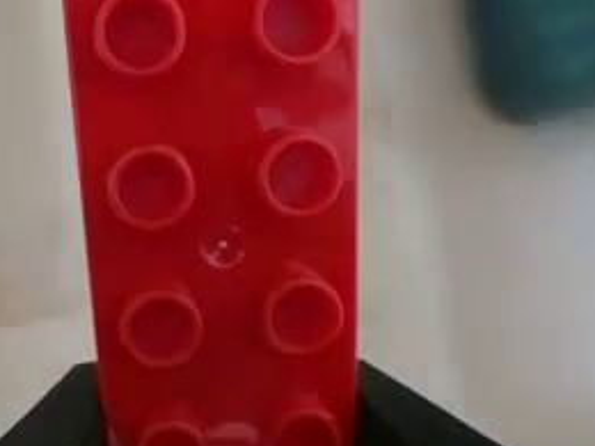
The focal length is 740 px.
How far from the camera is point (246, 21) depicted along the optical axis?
7.7 centimetres

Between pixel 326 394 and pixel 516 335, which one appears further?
pixel 516 335

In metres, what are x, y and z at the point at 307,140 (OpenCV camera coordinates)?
(0.001, -0.009, 0.081)

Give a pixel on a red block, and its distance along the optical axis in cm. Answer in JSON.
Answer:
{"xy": [216, 218], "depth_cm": 8.0}

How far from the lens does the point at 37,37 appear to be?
223 mm

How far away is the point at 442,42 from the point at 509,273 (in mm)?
95

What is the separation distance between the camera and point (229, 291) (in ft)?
0.268

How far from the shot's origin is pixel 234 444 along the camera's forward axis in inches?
3.34

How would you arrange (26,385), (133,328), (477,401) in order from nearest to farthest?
1. (133,328)
2. (26,385)
3. (477,401)

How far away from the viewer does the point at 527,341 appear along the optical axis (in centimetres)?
31.9

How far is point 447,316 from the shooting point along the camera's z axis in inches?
11.75

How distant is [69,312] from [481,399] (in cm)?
16.8

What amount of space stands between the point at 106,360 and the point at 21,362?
0.144 m

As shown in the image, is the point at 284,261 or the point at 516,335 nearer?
the point at 284,261

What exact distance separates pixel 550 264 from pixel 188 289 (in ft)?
0.903

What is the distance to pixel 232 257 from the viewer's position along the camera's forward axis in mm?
81

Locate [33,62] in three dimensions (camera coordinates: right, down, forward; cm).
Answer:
(-8.1, -5.0, 22.1)

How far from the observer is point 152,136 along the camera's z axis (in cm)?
7.6
